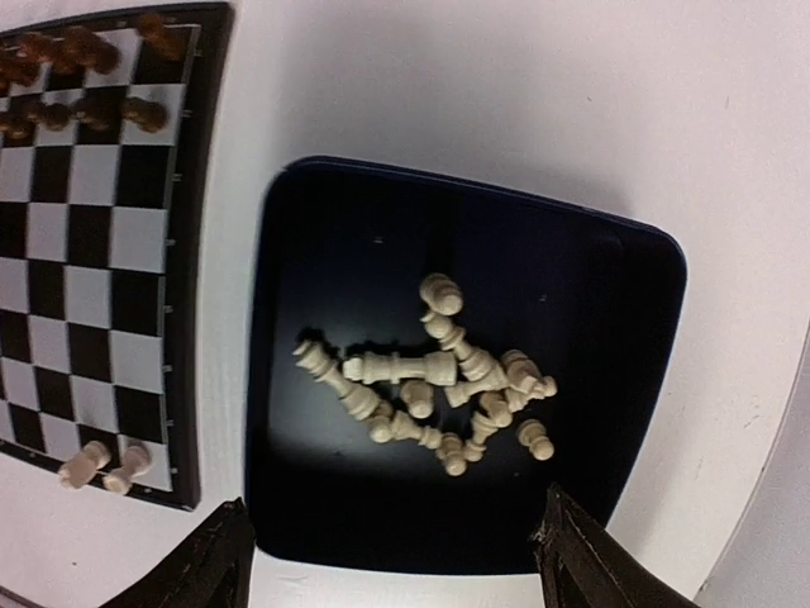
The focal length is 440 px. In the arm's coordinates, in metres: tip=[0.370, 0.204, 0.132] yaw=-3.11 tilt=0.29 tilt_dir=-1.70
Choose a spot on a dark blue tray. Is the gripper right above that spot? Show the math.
Dark blue tray: pixel (572, 285)
Going straight down, the gripper lands at: (381, 369)
Gap right in the picture ≈ 0.103 m
Gap up in the picture ≈ 0.038 m
Picture right, in the arm's axes = (cos(yaw), sin(yaw)) = (cos(-3.11), sin(-3.11)) = (-1.000, -0.032)
Picture up, in the arm's axes = (-sin(yaw), cos(yaw)) = (0.032, -1.000)
Move = gap right × picture right + gap up × picture up = 0.103 × (-1.000, -0.032) + 0.038 × (0.032, -1.000) = (-0.102, -0.041) m
New position = tip + move = (0.370, 0.204) + (-0.102, -0.041) = (0.268, 0.163) m
Length of the move = √((-0.102)² + (-0.041)²) = 0.110 m
Lined up (within 0.02 m)? 0.110 ≥ 0.02, so no
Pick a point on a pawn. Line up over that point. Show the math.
Pawn: pixel (136, 461)
Going straight down, the gripper lands at: (381, 369)
Gap right in the picture ≈ -0.140 m
Gap up in the picture ≈ -0.052 m
Picture right, in the arm's axes = (cos(yaw), sin(yaw)) = (cos(-3.11), sin(-3.11)) = (-1.000, -0.032)
Picture up, in the arm's axes = (-sin(yaw), cos(yaw)) = (0.032, -1.000)
Move = gap right × picture right + gap up × picture up = -0.140 × (-1.000, -0.032) + (-0.052) × (0.032, -1.000) = (0.138, 0.056) m
New position = tip + move = (0.370, 0.204) + (0.138, 0.056) = (0.508, 0.260) m
Length of the move = √(0.138² + 0.056²) = 0.149 m
Lined up before moving (within 0.02 m)? 0.149 ≥ 0.02, so no
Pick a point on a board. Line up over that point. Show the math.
Board: pixel (99, 205)
Going straight down, the gripper lands at: (381, 369)
Gap right in the picture ≈ -0.145 m
Gap up in the picture ≈ 0.088 m
Picture right, in the arm's axes = (cos(yaw), sin(yaw)) = (cos(-3.11), sin(-3.11)) = (-1.000, -0.032)
Picture up, in the arm's axes = (-sin(yaw), cos(yaw)) = (0.032, -1.000)
Move = gap right × picture right + gap up × picture up = -0.145 × (-1.000, -0.032) + 0.088 × (0.032, -1.000) = (0.148, -0.083) m
New position = tip + move = (0.370, 0.204) + (0.148, -0.083) = (0.518, 0.121) m
Length of the move = √(0.148² + (-0.083)²) = 0.170 m
Lined up before moving (within 0.02 m)? 0.170 ≥ 0.02, so no
